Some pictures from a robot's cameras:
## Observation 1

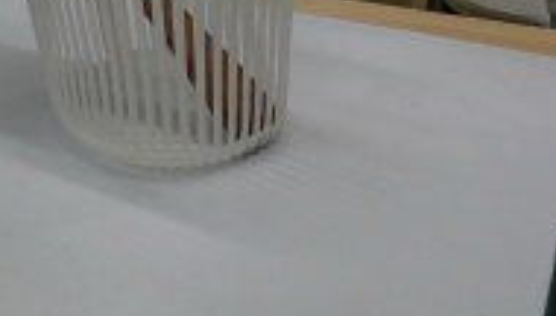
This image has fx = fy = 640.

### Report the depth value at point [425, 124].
13.0 inches

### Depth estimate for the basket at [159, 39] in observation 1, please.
10.2 inches

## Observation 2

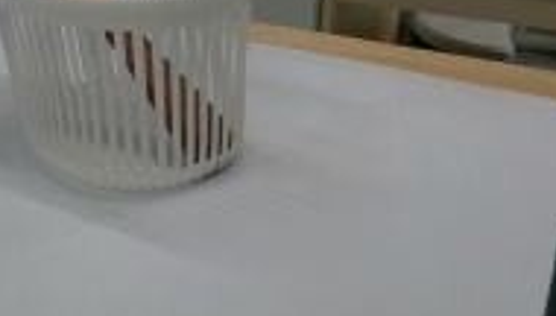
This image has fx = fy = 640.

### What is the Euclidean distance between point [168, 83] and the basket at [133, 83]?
0.6 inches

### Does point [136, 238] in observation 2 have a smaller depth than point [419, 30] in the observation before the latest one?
Yep

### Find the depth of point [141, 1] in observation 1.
9.8 inches

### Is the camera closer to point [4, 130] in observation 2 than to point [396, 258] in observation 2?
Nope

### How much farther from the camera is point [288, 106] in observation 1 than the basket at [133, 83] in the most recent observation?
2.7 inches

